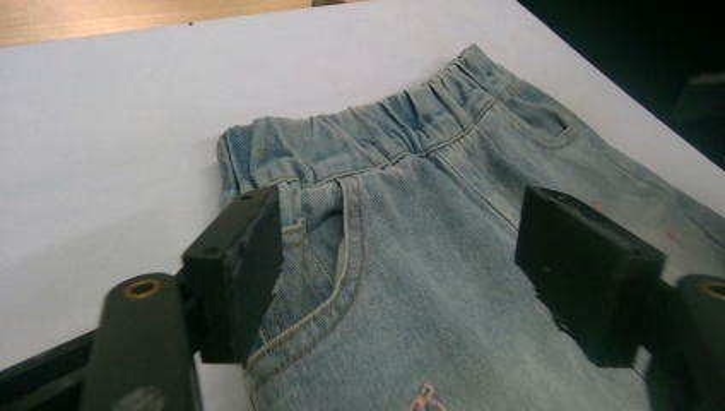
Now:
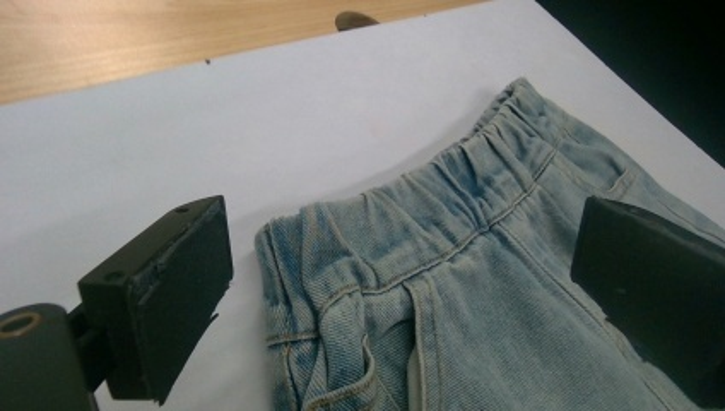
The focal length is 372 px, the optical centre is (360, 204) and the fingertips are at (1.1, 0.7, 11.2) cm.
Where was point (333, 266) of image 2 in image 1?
[276, 161]
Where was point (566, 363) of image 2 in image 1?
[483, 257]
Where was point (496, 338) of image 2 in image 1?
[422, 235]
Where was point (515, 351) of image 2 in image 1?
[438, 246]
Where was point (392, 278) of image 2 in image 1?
[327, 175]
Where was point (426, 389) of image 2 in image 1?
[349, 256]
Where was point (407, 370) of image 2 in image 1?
[338, 250]
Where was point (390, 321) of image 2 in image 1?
[323, 206]
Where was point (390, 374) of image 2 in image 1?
[324, 252]
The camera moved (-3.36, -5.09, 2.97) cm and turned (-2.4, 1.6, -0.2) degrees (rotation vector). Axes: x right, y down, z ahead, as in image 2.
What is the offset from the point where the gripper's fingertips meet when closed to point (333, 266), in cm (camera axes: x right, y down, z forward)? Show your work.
In image 1: (276, 161)
Lens distortion: small
With the camera's turn undone = (276, 161) rotated by (2.4, -1.6, 0.2) degrees = (265, 144)
Shift in y = 144 − 266 = -122 px
Pixels from centre = 144 − 204 = -60 px
Depth = (focal length × move down − pixels from centre × move ahead) / shift = (372 × (-5.09) − (-60) × 2.97) / (-122) = (-1893.48 − (-178.2)) / (-122) = -1715.28 / (-122) = 14.1 cm
Right of the camera = (x − centre x) × depth / focal length = (333 − 360) × 14.1 / 372 = -1.0 cm
Down from the camera = (y − centre y) × depth / focal length = (266 − 204) × 14.1 / 372 = 2.3 cm
Offset = (right, down, depth) − fingertips = (-1.0, 2.3, 14.1) − (1.1, 0.7, 11.2) = (-2.1, 1.6, 2.9) cm
If I closed now, would that point be between the fingertips? no
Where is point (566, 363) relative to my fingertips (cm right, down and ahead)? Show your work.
In image 1: (483, 257)
Lens distortion: small
With the camera's turn undone = (483, 257) rotated by (2.4, -1.6, 0.2) degrees = (471, 241)
Shift in y = 241 − 363 = -122 px
Pixels from centre = 241 − 204 = 37 px
Depth = (focal length × move down − pixels from centre × move ahead) / shift = (372 × (-5.09) − 37 × 2.97) / (-122) = (-1893.48 − 109.89) / (-122) = -2003.37 / (-122) = 16.4 cm
Right of the camera = (x − centre x) × depth / focal length = (566 − 360) × 16.4 / 372 = 9.1 cm
Down from the camera = (y − centre y) × depth / focal length = (363 − 204) × 16.4 / 372 = 7.0 cm
Offset = (right, down, depth) − fingertips = (9.1, 7.0, 16.4) − (1.1, 0.7, 11.2) = (8.0, 6.3, 5.2) cm
If I closed now, would that point be between the fingertips? no
